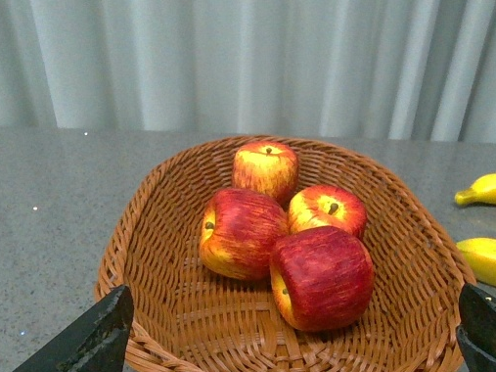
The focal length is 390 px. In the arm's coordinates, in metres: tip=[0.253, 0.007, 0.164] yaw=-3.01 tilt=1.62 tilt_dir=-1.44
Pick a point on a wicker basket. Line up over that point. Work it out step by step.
Wicker basket: pixel (138, 263)
Spot straight below the gripper: below the picture
Gap right in the picture ≈ -0.086 m
Gap up in the picture ≈ 0.145 m
Picture right, in the arm's axes = (cos(yaw), sin(yaw)) = (cos(-3.01), sin(-3.01)) = (-0.991, -0.131)
Picture up, in the arm's axes = (-sin(yaw), cos(yaw)) = (0.131, -0.991)
Move = gap right × picture right + gap up × picture up = -0.086 × (-0.991, -0.131) + 0.145 × (0.131, -0.991) = (0.104, -0.132) m
Goal = tip + move = (0.253, 0.007) + (0.104, -0.132) = (0.357, -0.125) m
Length of the move = √(0.104² + (-0.132)²) = 0.168 m
Lined up before the move (within 0.02 m)? 0.168 ≥ 0.02, so no
